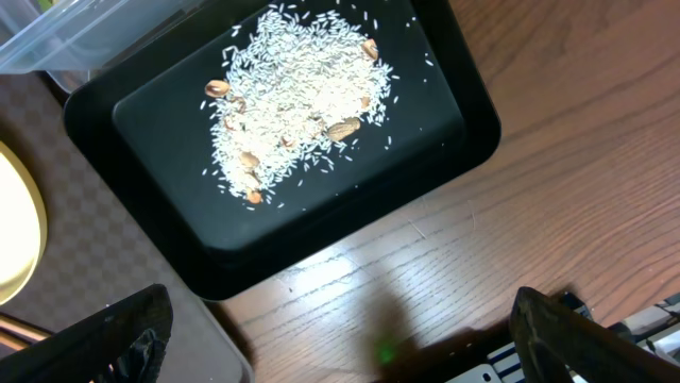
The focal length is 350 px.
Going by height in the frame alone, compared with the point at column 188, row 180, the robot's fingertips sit lower.
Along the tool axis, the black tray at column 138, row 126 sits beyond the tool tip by 20.1 centimetres.
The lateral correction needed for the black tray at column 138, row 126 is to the left.
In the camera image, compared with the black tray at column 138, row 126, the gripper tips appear lower.
